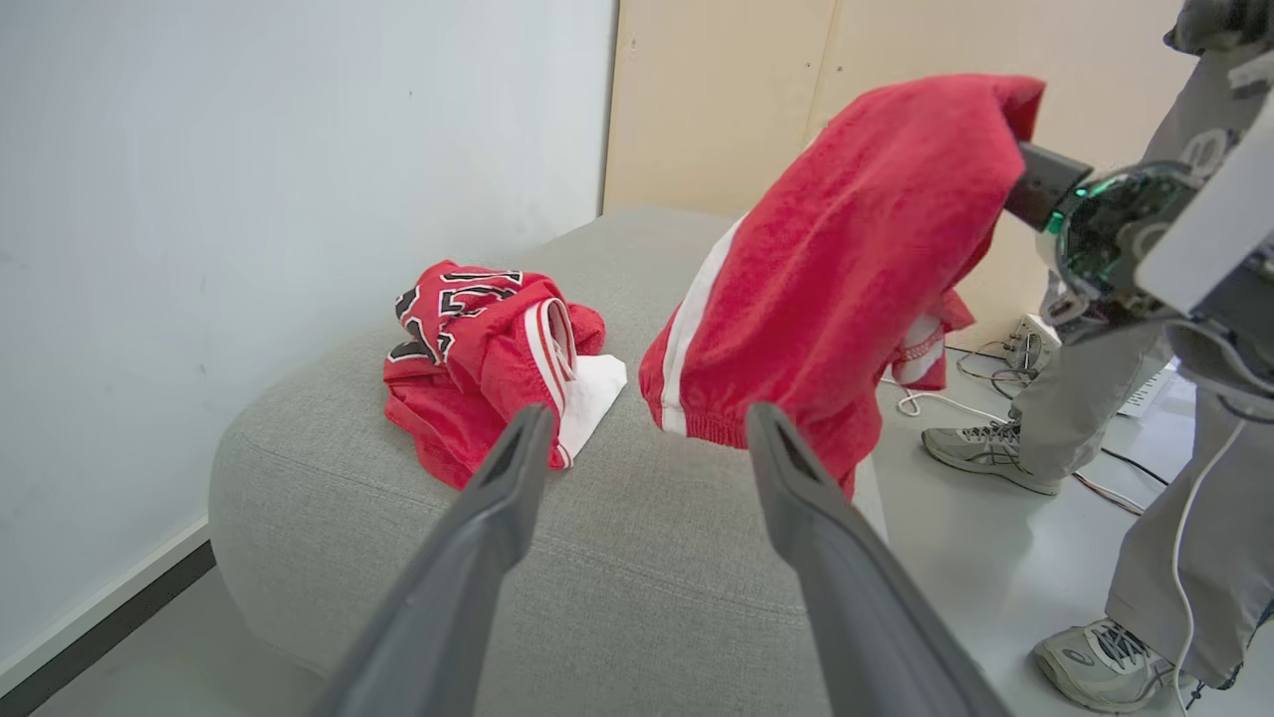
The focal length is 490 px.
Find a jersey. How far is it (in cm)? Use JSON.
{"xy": [477, 359], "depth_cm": 33.1}
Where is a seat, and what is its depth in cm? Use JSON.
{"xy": [647, 579], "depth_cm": 30.6}
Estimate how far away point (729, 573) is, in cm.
30.7
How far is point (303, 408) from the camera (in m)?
0.384
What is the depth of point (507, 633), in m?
0.317
